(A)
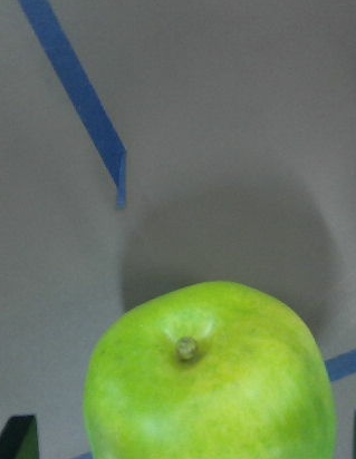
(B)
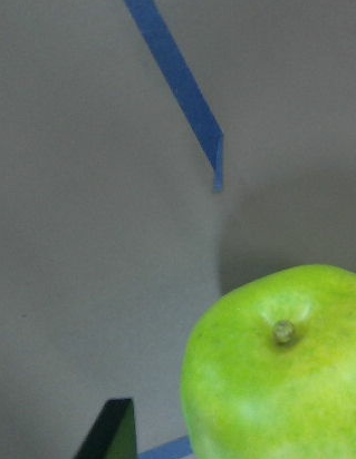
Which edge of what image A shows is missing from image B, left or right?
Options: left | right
right

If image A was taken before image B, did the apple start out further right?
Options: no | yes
no

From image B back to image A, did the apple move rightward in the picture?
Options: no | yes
no

